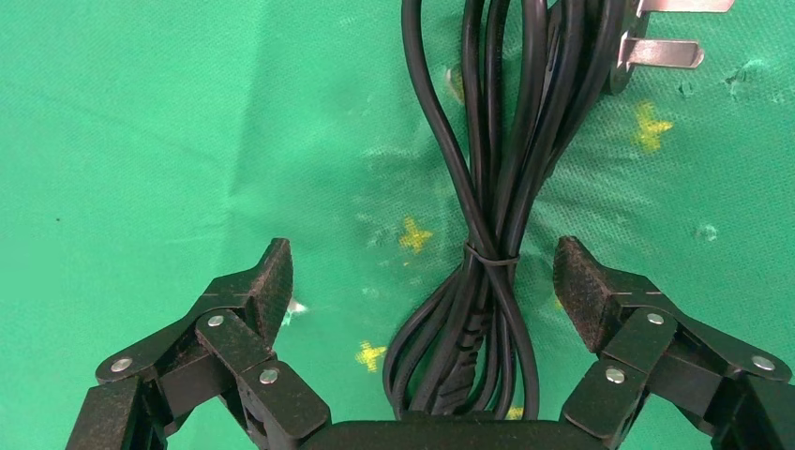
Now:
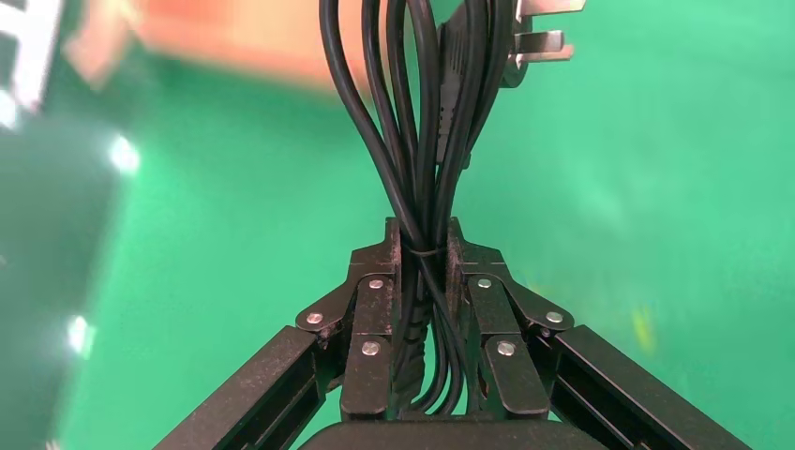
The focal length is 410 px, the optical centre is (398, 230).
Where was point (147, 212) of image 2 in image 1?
out of view
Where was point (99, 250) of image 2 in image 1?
out of view
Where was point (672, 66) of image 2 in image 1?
out of view
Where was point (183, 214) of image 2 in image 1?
out of view
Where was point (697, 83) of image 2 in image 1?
out of view
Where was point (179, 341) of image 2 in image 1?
out of view
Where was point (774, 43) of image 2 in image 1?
out of view
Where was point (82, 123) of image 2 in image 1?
out of view
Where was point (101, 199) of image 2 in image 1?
out of view
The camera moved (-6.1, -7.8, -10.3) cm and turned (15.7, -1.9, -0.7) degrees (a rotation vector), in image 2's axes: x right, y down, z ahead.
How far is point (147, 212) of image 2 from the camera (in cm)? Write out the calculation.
In image 1: out of view, so can't triangulate
Depth ≈ 36.3 cm
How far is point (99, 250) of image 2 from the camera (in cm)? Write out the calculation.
In image 1: out of view, so can't triangulate
Depth ≈ 38.3 cm
